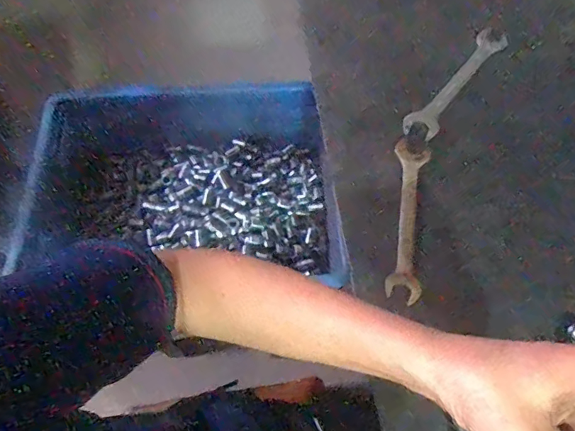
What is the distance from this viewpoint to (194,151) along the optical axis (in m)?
0.732

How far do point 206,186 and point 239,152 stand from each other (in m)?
0.090

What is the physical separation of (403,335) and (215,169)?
0.467 m

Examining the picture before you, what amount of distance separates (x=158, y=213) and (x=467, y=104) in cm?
41.7

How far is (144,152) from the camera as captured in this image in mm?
711

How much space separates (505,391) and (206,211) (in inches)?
18.24

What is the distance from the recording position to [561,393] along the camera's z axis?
0.234 m

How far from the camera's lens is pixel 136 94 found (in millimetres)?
640

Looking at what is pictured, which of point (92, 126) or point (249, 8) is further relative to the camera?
point (249, 8)

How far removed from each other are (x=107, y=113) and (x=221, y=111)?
0.156 metres

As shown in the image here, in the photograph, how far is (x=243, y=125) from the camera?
0.719m

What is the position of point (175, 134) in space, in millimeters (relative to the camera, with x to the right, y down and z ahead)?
(-167, -121, 704)

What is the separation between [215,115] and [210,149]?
0.191 feet

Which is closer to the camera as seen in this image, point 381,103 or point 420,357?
point 420,357

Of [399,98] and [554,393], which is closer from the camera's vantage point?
[554,393]

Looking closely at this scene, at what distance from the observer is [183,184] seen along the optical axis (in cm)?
67.3

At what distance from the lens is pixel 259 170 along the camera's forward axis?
2.347 ft

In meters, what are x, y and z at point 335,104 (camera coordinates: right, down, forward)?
(0.075, -0.173, 0.736)

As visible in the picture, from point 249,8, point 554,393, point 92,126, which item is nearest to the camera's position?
point 554,393

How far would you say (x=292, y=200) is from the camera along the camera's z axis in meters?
0.689

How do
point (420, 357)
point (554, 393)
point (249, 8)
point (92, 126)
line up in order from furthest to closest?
point (249, 8)
point (92, 126)
point (420, 357)
point (554, 393)

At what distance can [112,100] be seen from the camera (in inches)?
24.76

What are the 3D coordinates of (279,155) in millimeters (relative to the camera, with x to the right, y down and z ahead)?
(-12, -95, 747)
